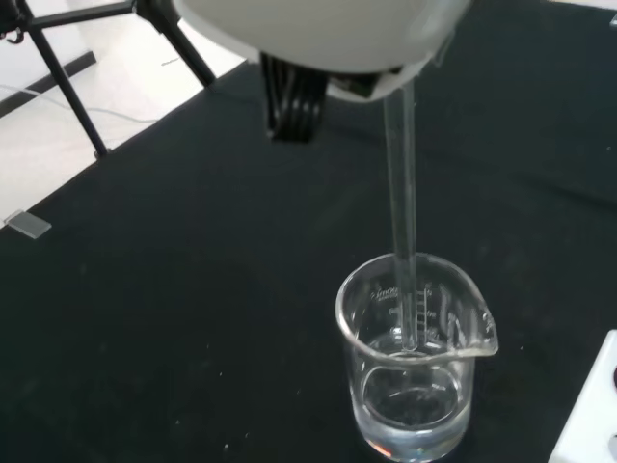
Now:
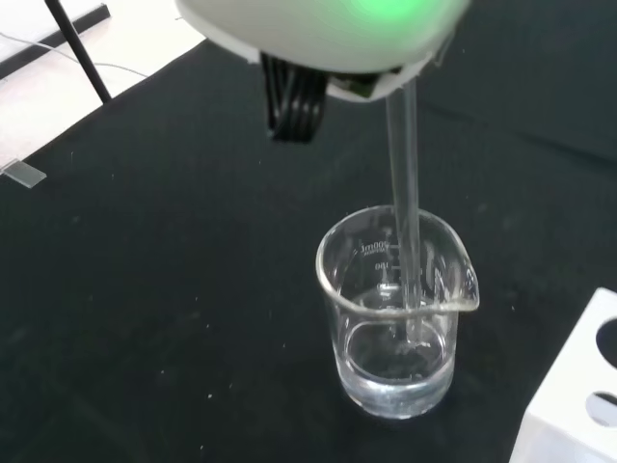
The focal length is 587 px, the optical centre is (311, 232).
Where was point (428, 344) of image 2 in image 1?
[444, 389]
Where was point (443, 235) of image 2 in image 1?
[458, 280]
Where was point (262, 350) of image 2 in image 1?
[276, 397]
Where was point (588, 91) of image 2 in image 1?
[578, 133]
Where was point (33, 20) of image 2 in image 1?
[18, 67]
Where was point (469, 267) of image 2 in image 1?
[485, 311]
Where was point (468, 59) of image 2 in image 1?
[460, 104]
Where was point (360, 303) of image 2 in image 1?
[375, 347]
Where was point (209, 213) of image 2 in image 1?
[216, 260]
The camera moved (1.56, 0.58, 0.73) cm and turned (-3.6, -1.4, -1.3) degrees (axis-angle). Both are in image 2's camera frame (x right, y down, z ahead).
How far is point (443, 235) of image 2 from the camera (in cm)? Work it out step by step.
Same point in image 1: (458, 280)
Lens distortion: small
Corrected for the turn = (458, 280) rotated by (3.6, 1.4, 1.3) degrees = (472, 247)
Shift in x = 472 - 443 = 29 px
Pixels from centre = 472 - 311 = 161 px
Depth = (focal length · move right - pixels from centre · move ahead) / shift = (587 · 1.56 - 161 · 0.73) / 29 = (915.72 - 117.53) / 29 = 798.19 / 29 = 27.5 cm
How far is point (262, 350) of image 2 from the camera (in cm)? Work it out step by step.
Same point in image 1: (276, 397)
Lens distortion: small
Corrected for the turn = (276, 397) rotated by (3.6, 1.4, 1.3) degrees = (288, 357)
Shift in x = 288 - 262 = 26 px
Pixels from centre = 288 - 311 = -23 px
Depth = (focal length · move right - pixels from centre · move ahead) / shift = (587 · 1.56 - (-23) · 0.73) / 26 = (915.72 - (-16.79)) / 26 = 932.51 / 26 = 35.9 cm
